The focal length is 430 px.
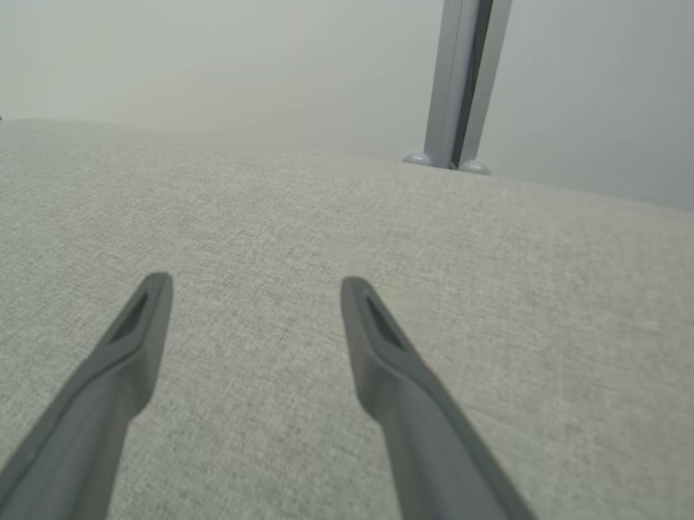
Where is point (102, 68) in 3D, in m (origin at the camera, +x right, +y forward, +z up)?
(-0.431, 0.699, 0.344)

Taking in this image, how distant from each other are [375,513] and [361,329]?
6.4 cm

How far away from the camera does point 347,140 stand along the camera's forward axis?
0.622 meters

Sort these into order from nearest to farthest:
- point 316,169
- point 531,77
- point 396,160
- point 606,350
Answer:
point 606,350 → point 316,169 → point 531,77 → point 396,160

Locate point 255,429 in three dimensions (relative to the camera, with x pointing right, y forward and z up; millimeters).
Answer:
(-30, 139, -56)

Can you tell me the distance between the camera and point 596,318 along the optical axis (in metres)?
0.193

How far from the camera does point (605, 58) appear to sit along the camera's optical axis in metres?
0.478

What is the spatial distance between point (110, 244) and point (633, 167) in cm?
54.1

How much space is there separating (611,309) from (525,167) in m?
0.409

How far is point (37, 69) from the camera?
0.756 metres

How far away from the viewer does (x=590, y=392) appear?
16.2 cm

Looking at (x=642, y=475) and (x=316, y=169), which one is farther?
(x=316, y=169)

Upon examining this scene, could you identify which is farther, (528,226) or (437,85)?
(437,85)

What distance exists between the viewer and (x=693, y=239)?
248mm

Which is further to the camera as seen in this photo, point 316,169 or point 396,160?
point 396,160

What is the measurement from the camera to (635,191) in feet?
1.770

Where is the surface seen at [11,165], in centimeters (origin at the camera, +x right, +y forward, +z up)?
(-27.0, 30.4, 7.8)

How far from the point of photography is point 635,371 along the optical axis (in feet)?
0.563

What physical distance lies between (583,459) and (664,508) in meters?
0.022

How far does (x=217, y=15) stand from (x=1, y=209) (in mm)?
457

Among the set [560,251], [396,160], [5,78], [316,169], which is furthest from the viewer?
[5,78]

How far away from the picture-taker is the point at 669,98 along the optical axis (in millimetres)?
480

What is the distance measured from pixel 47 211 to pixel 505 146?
50.5 cm
